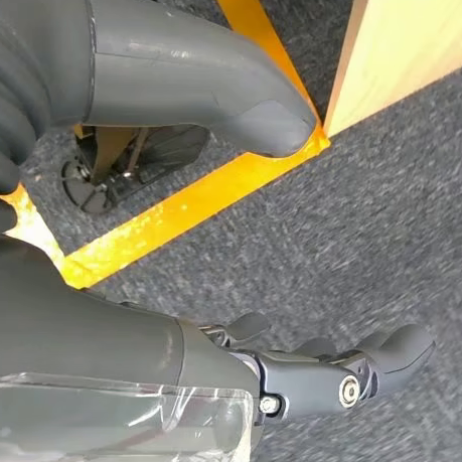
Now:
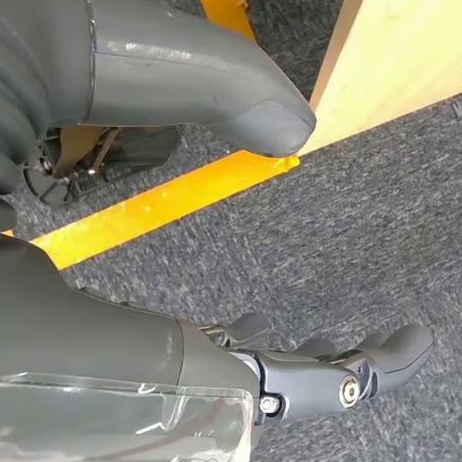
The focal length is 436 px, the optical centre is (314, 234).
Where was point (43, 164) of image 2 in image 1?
[81, 172]
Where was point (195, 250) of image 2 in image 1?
[236, 243]
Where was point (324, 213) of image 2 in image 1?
[361, 192]
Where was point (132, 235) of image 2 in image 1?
[172, 234]
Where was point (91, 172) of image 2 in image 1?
[126, 175]
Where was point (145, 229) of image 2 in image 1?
[184, 228]
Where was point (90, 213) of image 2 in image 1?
[129, 218]
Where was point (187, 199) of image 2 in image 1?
[222, 193]
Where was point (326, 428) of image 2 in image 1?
[387, 412]
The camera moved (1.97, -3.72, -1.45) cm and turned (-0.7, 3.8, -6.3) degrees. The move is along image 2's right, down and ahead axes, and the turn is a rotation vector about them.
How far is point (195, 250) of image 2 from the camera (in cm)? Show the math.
Same point in image 1: (236, 243)
Lens distortion: small
Corrected for the turn = (236, 243) rotated by (0.7, -3.8, 6.3) degrees = (206, 227)
Parallax in y = 227 - 250 = -23 px
Pixels from centre = 227 - 234 = -7 px
Depth = (focal length · move down - pixels from centre · move ahead) / parallax = (436 · (-3.72) - (-7) · (-1.45)) / (-23) = (-1621.92 - 10.15) / (-23) = -1632.07 / (-23) = 71.0 cm
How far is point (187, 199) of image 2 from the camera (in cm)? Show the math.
Same point in image 1: (222, 193)
Lens distortion: small
Corrected for the turn = (222, 193) rotated by (0.7, -3.8, 6.3) degrees = (197, 175)
Parallax in y = 175 - 199 = -24 px
Pixels from centre = 175 - 234 = -59 px
Depth = (focal length · move down - pixels from centre · move ahead) / parallax = (436 · (-3.72) - (-59) · (-1.45)) / (-24) = (-1621.92 - 85.55) / (-24) = -1707.47 / (-24) = 71.1 cm
